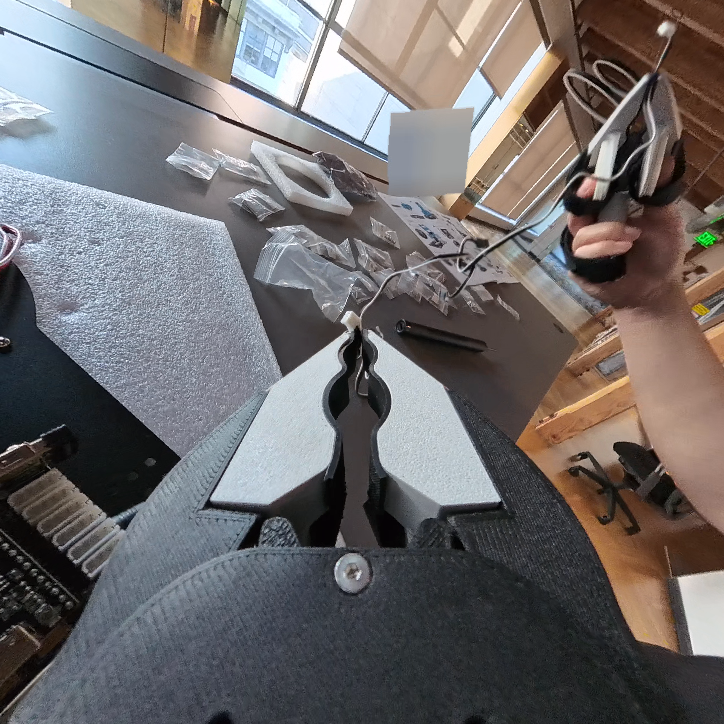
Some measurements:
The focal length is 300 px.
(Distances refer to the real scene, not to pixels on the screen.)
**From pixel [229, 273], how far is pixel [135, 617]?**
239mm

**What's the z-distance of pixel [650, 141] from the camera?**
238mm

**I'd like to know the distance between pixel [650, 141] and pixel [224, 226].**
358mm

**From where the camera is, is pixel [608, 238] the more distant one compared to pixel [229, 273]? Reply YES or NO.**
YES

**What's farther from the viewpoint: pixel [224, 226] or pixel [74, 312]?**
pixel [224, 226]

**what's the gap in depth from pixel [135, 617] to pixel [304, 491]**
22mm

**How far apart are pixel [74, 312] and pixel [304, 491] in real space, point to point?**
178mm

